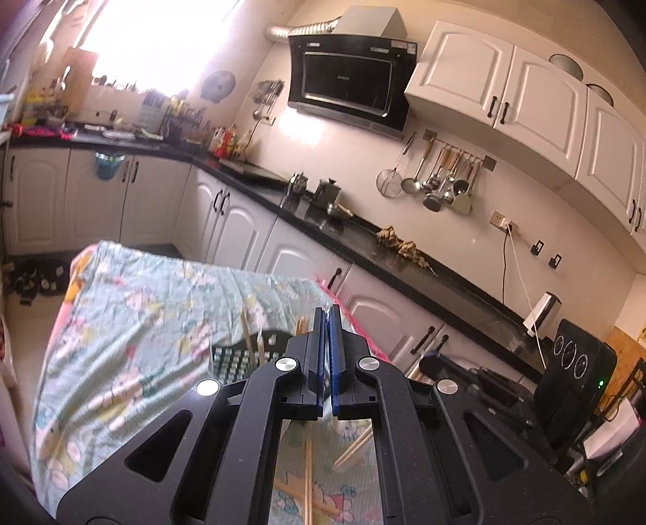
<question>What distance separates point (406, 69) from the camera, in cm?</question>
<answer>around 93.5 centimeters</answer>
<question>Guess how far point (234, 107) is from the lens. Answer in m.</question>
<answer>around 1.809 meters</answer>
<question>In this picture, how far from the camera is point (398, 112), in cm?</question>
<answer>around 113.1 centimeters</answer>
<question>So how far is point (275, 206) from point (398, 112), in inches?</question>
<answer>around 33.0 inches</answer>
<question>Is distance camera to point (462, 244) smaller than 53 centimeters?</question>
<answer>no</answer>
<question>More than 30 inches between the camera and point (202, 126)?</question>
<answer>yes</answer>
